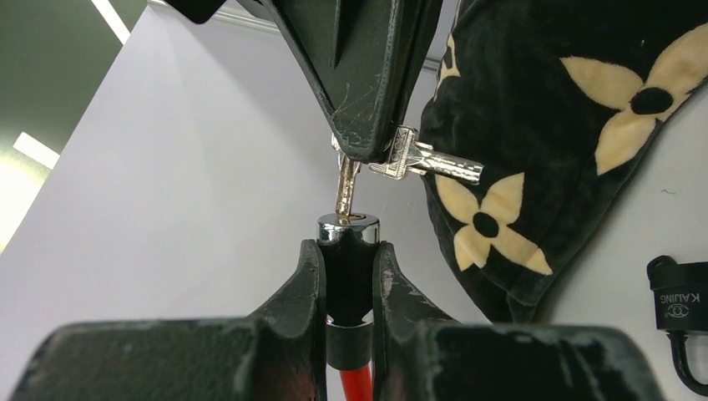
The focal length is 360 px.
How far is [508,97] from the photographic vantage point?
15.12 inches

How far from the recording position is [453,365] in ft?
0.105

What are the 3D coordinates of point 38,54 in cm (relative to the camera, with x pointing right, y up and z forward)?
(-117.5, 53.9, 131.1)

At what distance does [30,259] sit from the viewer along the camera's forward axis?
687 millimetres

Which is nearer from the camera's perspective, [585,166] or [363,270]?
[363,270]

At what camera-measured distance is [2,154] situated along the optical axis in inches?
60.42

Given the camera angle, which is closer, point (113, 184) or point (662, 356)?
point (662, 356)

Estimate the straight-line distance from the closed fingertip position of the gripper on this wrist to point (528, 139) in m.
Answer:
0.313

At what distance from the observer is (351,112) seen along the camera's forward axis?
0.408 feet

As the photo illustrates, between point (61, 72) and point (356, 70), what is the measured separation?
1.745 metres

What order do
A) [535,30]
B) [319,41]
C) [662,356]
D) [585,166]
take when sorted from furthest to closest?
[585,166], [535,30], [662,356], [319,41]

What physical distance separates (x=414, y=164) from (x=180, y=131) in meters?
0.799

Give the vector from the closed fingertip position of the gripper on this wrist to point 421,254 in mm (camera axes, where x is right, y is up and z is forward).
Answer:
(128, -89, 590)

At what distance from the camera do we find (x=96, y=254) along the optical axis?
69.7 centimetres

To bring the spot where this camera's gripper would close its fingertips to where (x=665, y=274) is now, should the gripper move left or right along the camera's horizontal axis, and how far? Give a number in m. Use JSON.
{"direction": "right", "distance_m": 0.243}

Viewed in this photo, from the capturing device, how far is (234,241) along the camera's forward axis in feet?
2.373

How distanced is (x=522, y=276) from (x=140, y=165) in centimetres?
75.8

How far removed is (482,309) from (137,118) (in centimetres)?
80.6

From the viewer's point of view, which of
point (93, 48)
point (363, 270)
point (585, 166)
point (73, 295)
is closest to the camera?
point (363, 270)

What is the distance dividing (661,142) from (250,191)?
667mm

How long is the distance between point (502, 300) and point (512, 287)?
0.043 m

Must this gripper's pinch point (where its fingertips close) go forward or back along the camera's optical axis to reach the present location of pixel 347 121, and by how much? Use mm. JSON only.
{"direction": "back", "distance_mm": 24}

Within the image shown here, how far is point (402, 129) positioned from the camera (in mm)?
127

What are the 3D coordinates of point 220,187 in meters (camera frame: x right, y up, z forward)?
(-0.292, 0.030, 0.759)

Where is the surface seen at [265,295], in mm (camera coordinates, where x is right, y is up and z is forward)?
(-181, -181, 696)

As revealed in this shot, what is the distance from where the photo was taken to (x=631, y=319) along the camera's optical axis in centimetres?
33.6
